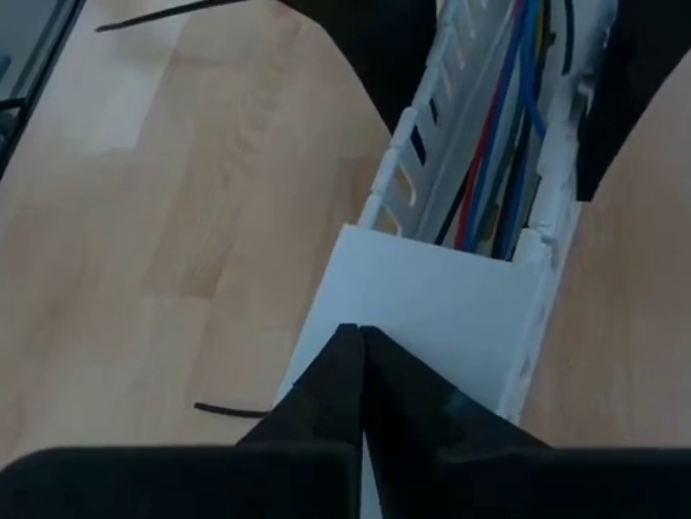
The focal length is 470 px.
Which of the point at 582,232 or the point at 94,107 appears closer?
the point at 582,232

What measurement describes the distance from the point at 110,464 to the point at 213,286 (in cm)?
16.7

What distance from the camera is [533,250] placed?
0.332 ft

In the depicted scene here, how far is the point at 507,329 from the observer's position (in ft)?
0.315

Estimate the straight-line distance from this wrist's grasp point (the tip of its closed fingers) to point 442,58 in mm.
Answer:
78

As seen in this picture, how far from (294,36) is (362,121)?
69 millimetres

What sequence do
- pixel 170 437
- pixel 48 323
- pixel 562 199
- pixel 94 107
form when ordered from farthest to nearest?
pixel 94 107
pixel 48 323
pixel 170 437
pixel 562 199

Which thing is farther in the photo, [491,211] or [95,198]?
[95,198]

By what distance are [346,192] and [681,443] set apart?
5.18 inches

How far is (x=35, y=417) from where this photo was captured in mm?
211

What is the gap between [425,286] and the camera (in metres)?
0.104

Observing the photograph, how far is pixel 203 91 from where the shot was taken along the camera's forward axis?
0.241 meters

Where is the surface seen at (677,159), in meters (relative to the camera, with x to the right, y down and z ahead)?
(0.104, -0.031, 0.151)

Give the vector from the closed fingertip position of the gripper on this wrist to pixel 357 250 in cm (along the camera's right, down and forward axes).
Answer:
(-0.2, -2.1, 0.1)

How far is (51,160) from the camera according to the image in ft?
0.889

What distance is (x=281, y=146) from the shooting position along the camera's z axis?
209mm

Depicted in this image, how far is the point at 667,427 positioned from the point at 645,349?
21 millimetres

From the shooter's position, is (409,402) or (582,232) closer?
(409,402)

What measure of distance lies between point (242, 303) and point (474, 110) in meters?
0.113

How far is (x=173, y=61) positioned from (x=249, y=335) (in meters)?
0.171

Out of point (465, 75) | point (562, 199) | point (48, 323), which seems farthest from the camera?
point (48, 323)

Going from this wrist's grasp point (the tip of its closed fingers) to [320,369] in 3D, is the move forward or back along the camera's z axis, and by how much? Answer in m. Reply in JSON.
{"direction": "back", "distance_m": 0.031}

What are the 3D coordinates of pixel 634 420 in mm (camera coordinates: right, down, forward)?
(80, 45, 133)

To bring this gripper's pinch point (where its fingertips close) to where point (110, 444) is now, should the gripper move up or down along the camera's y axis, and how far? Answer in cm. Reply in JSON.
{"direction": "down", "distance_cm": 5.9}

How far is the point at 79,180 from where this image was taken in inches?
10.05

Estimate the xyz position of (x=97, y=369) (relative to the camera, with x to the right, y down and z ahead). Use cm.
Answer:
(-11.3, 5.0, 20.6)

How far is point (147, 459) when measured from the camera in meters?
0.035
